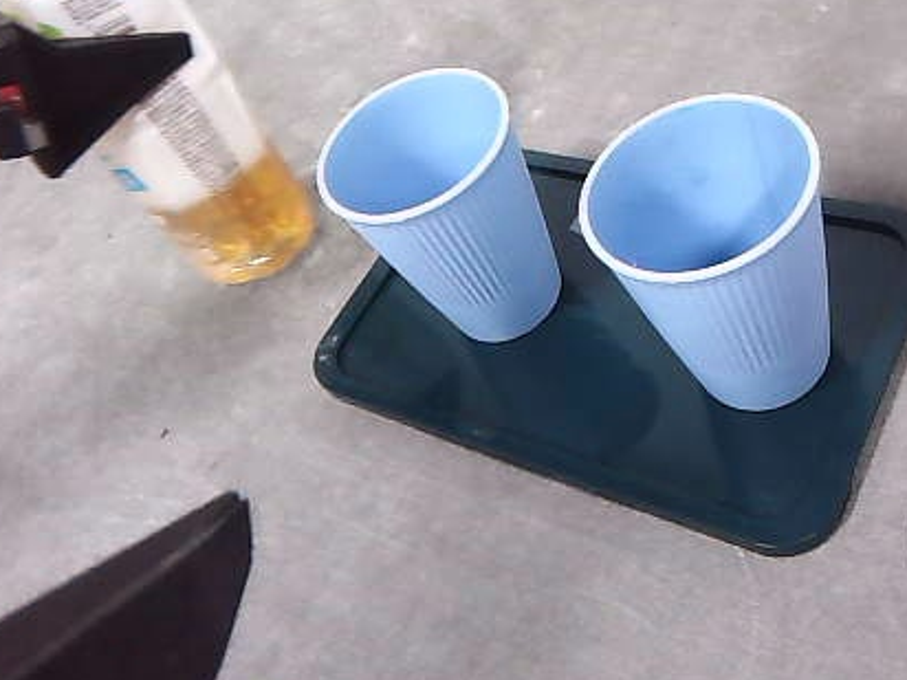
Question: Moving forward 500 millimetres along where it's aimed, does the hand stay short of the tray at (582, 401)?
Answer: no

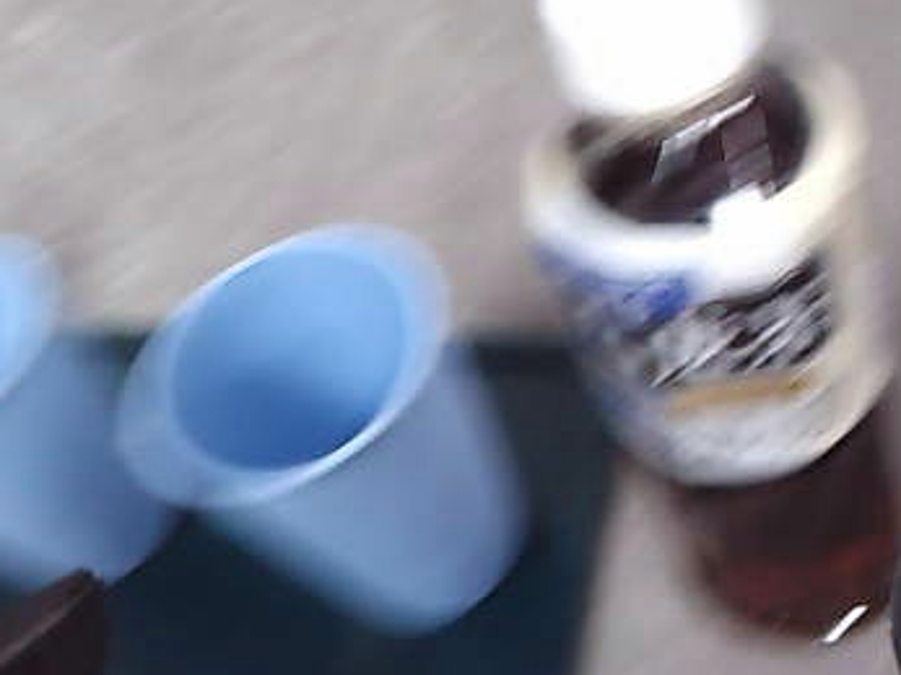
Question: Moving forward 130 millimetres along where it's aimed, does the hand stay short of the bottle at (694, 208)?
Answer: no

